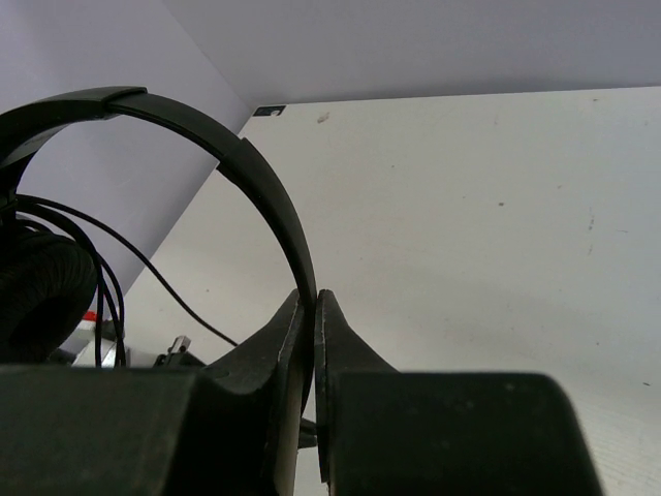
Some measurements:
Between the spot at pixel (402,146) and the thin headband seen at (259,186), which is nearer the lens? thin headband seen at (259,186)
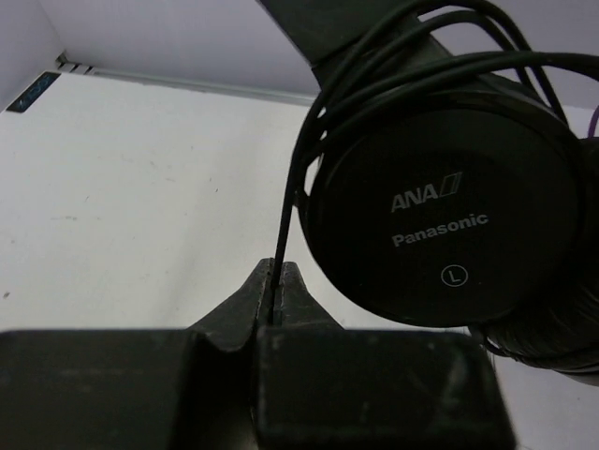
Between the spot at pixel (511,389) and the spot at pixel (130,424), which is nearer the lens? spot at pixel (130,424)
